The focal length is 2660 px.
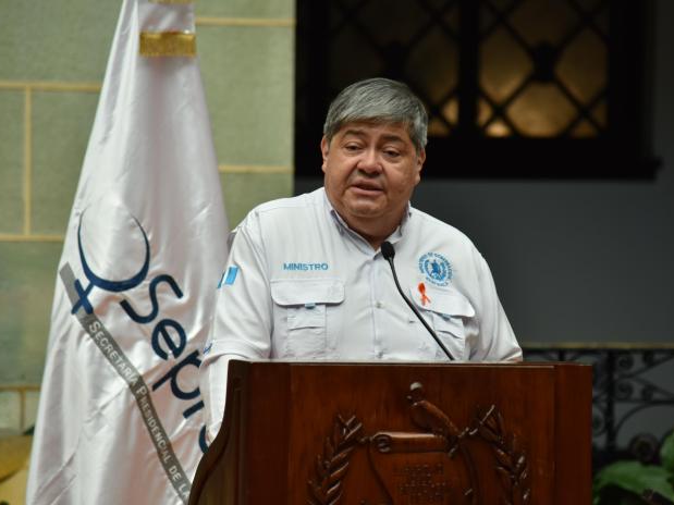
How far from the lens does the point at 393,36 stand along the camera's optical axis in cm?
1563

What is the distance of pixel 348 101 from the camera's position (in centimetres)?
685

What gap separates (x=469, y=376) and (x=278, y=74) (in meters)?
4.29

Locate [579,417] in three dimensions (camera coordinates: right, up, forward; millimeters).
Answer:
(537, -365, 5871)

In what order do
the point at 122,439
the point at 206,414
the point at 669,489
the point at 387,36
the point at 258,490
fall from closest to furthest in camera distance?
the point at 258,490, the point at 206,414, the point at 122,439, the point at 669,489, the point at 387,36

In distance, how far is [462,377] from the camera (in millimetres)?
5643

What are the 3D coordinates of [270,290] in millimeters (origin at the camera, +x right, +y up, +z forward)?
(-170, -96, 6811)

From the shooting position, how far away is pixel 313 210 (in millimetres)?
7180

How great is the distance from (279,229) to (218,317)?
1.32 feet

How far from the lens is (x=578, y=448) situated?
5.84 meters

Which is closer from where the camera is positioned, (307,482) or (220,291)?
(307,482)

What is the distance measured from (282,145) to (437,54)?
19.7 feet

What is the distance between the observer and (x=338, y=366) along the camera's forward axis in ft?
18.1

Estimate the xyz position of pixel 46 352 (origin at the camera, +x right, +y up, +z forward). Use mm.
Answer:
(-1044, -358, 9552)

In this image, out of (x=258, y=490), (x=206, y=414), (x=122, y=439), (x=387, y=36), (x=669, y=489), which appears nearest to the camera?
(x=258, y=490)

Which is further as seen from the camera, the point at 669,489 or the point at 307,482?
the point at 669,489

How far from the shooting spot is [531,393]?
5762 mm

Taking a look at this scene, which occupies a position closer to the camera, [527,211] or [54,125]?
[54,125]

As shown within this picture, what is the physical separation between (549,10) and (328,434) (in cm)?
1052

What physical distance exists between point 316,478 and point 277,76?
4.46 metres

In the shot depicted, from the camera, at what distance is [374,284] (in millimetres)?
6983

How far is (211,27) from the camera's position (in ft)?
32.0

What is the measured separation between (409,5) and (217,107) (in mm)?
5992
